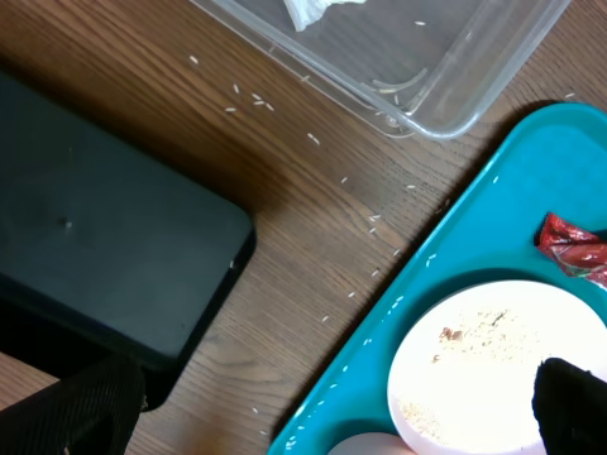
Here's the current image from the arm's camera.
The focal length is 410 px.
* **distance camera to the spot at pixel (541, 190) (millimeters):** 295
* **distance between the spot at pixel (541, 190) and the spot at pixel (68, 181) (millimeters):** 354
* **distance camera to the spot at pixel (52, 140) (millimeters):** 312
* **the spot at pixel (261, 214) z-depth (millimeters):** 320
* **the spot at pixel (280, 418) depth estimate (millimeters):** 369
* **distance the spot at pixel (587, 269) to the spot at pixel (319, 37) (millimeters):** 252
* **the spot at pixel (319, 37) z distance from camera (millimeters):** 279
